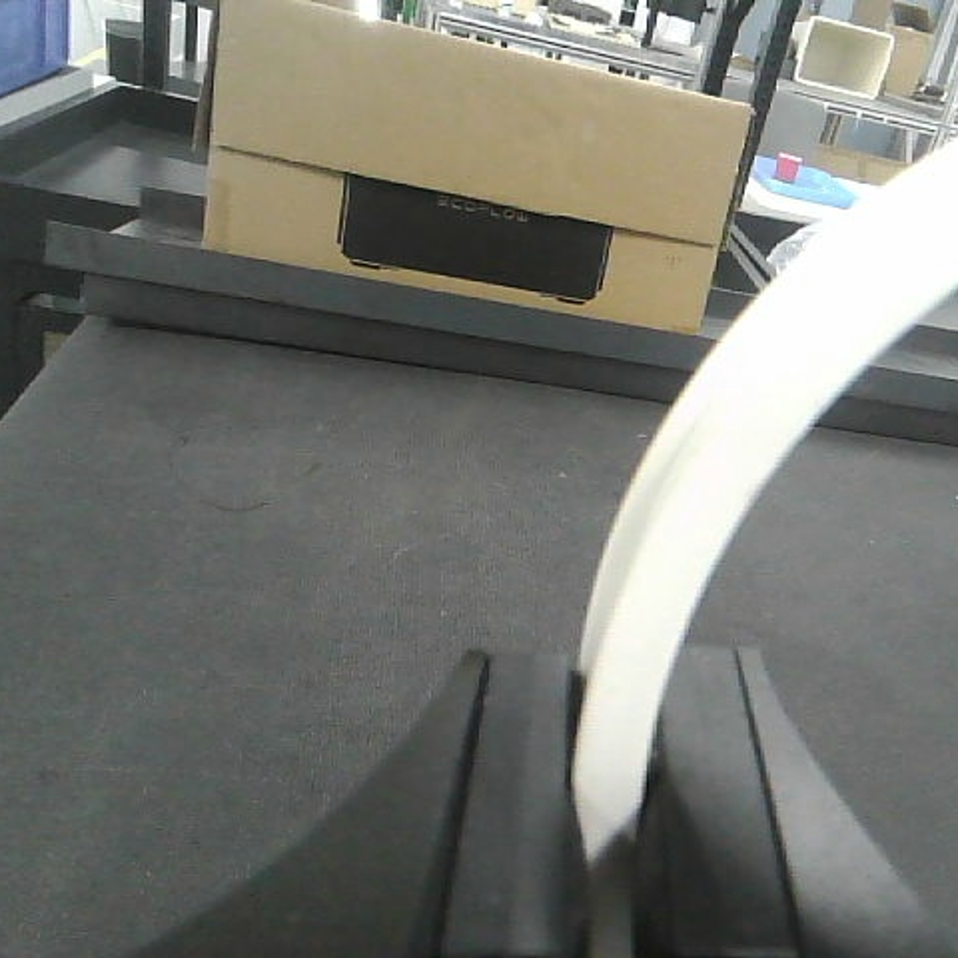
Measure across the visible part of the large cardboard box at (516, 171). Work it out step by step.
True span ≈ 45.7 cm
Edge pixels: (214, 117), (727, 210)
Span in pixels = √((727 - 214)² + (210 - 117)²) = 521 px
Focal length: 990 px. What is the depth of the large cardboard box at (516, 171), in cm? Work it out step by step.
Distance from the camera = focal length · true span / span in pixels = 990 · 45.7 / 521 = 86.8 cm
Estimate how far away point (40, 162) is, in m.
1.265
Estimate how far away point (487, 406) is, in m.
0.906
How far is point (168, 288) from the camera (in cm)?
88.2
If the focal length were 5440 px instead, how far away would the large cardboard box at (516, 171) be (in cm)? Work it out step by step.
Distance from the camera = focal length · true span / span in pixels = 5440 · 45.7 / 521 = 477.2 cm
